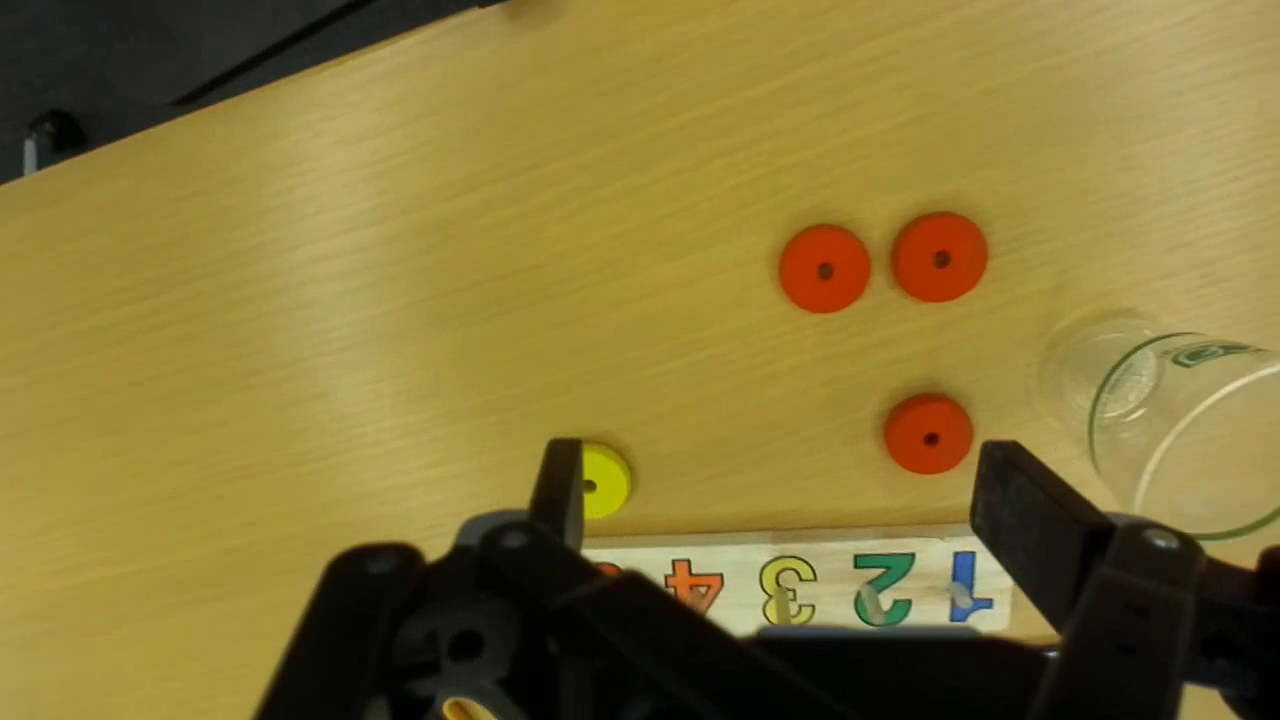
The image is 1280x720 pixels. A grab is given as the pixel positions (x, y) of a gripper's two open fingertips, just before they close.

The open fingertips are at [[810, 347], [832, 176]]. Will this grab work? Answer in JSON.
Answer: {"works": true}

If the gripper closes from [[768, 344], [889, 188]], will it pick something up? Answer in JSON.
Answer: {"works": true}

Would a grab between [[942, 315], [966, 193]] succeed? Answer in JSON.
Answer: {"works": true}

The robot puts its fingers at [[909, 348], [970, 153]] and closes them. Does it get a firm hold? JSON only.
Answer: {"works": true}

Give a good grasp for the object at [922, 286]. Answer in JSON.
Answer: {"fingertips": [[887, 310], [987, 197]]}

